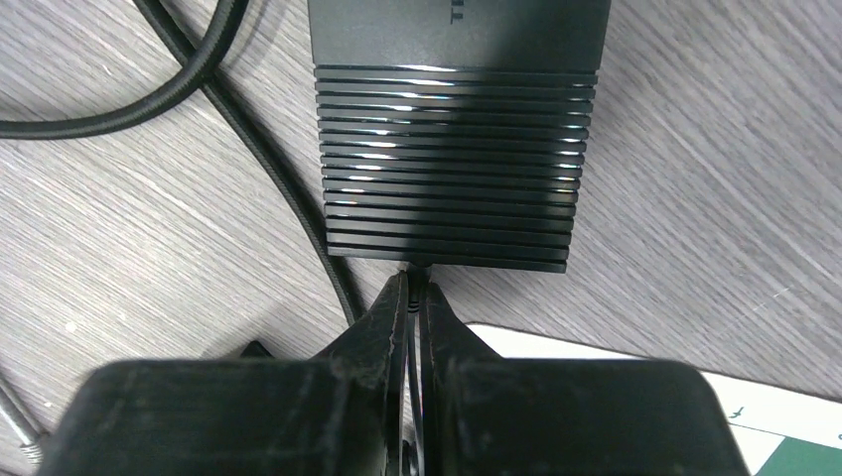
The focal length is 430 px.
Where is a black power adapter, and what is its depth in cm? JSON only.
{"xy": [457, 78], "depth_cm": 10.1}
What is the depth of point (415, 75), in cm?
10.1
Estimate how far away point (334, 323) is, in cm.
16.7
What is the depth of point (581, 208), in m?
0.13
